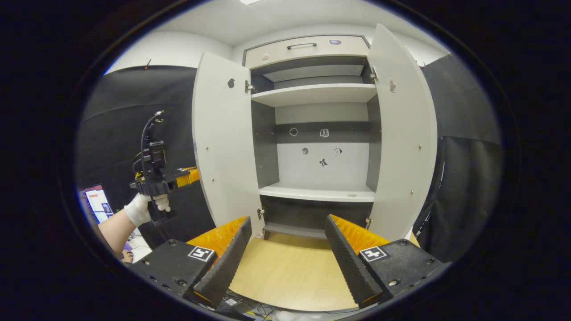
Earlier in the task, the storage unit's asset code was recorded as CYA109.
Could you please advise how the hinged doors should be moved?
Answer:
Swing them slowly and gently
What is the distance between the surface at (262, 267) and the cabinet at (312, 134), measured point to point?
Answer:
approximately 83.2 centimeters
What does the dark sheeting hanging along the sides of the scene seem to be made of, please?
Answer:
It seems to be made of black fabric or a similar flexible sheet material.
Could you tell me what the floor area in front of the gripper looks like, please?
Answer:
A light wood-look surface
In this picture, how far from the camera is the cabinet at (312, 134)?
Answer:
approximately 76.4 centimeters
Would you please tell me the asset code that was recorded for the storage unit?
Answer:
CYA109
